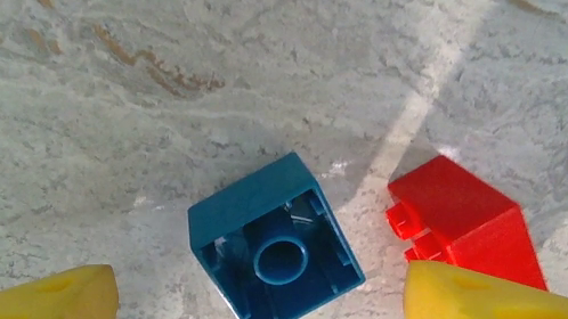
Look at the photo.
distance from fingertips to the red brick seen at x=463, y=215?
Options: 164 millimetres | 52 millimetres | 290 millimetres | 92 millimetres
52 millimetres
